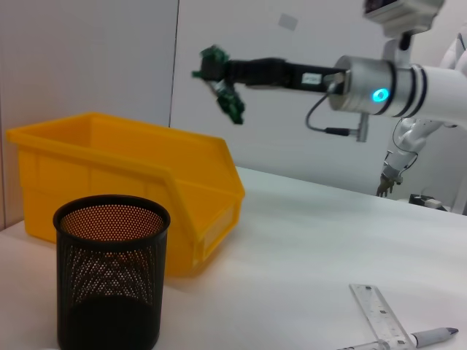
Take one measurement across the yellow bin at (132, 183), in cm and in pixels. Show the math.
Real span ≈ 23.9 cm
Edge pixels: (19, 172), (239, 217)
Span in the image = √((239 - 19)² + (217 - 172)²) = 225 px
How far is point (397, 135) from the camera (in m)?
1.949
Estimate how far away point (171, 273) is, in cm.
44.4
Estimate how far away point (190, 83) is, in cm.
82.0
